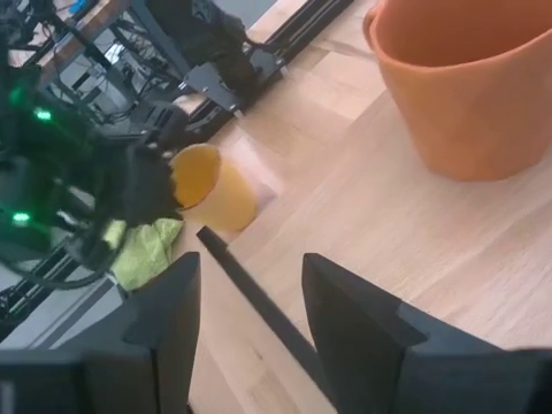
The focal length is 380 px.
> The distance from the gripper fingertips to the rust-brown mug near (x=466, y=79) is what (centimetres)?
12.6 cm
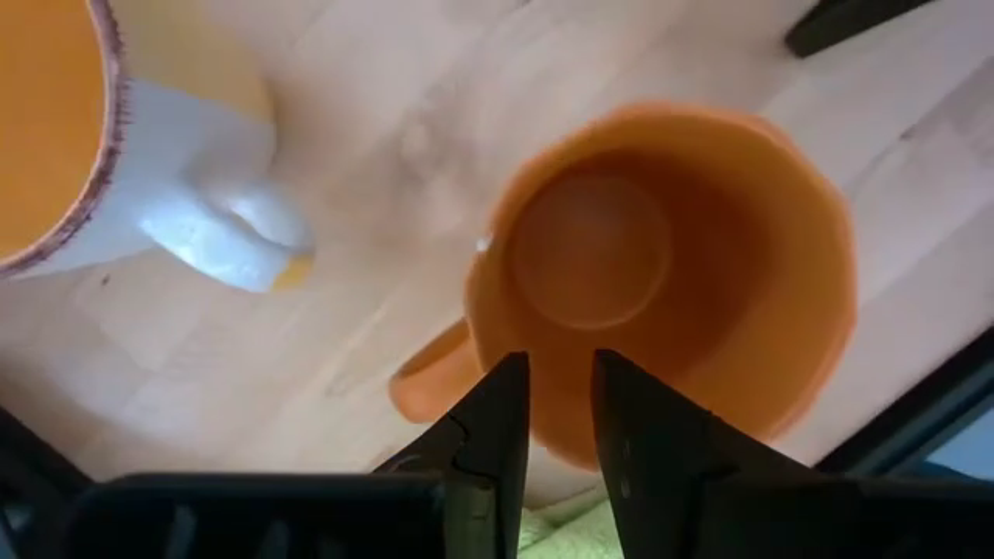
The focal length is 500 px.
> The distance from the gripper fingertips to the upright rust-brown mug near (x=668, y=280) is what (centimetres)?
9.1 cm
